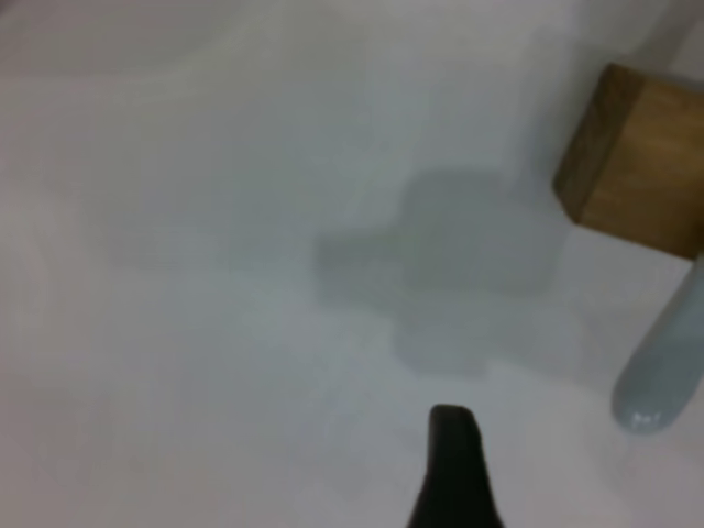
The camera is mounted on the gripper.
In camera coordinates, point (568,252) has a depth of 17.8cm.
In camera coordinates, point (188,314) has a depth of 19.8cm.
The distance separating point (458,64) and point (515,241) is roughly 4.8cm.
The range from the camera to point (86,188) is 18.7cm.
From the lens, point (628,493) is about 20.4cm away.
The segment joining point (293,132) and point (86,188) has a length of 6.1cm.
